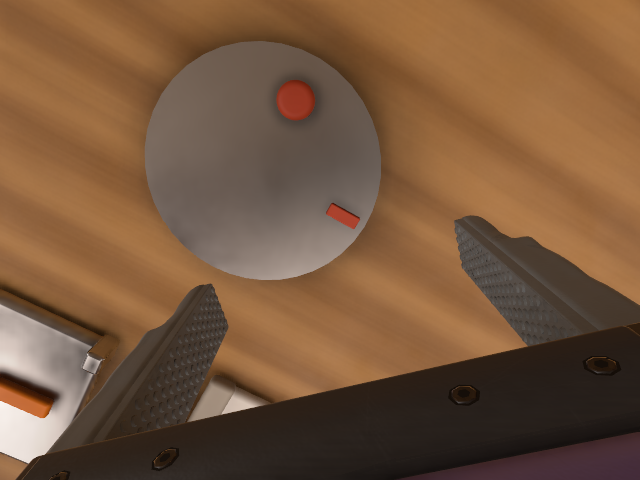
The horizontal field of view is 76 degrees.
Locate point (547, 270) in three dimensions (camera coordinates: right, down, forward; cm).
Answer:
(6.3, 0.8, 11.2)

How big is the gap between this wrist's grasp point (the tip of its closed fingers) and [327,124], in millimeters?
95

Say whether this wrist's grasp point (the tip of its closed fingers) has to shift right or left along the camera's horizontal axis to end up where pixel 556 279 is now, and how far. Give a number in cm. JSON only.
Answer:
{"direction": "right", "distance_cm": 5.5}

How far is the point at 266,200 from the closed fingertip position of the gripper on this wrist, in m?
0.084

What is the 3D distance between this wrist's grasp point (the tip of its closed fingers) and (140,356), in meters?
0.086

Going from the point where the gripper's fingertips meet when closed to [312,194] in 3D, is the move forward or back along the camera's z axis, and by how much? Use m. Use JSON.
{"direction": "forward", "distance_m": 0.060}

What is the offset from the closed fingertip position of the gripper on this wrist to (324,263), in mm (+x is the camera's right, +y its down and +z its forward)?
(-4, -1, 74)

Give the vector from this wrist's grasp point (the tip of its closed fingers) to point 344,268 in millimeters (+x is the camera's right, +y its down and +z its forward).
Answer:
(10, 3, 98)

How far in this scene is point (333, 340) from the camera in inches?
11.83

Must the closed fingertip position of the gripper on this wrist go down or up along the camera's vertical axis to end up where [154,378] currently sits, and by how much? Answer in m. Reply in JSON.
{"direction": "down", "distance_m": 0.026}

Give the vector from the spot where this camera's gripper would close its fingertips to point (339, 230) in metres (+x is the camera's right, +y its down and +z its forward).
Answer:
(0.005, -0.022, 0.067)

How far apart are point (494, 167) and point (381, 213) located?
76mm

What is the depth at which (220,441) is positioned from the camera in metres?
0.069

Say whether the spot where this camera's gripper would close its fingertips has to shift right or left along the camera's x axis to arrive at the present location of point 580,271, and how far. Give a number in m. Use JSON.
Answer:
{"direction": "right", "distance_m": 0.062}

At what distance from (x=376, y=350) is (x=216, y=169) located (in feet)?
0.563

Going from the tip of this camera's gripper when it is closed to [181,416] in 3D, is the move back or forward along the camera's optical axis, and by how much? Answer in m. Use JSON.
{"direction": "back", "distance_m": 0.051}

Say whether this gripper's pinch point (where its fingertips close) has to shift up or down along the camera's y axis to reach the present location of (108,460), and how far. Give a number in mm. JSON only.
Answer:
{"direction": "down", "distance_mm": 23}

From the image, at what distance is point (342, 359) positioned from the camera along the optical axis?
0.305 meters

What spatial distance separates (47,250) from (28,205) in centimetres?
3.3

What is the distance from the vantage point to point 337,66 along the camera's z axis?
0.799ft
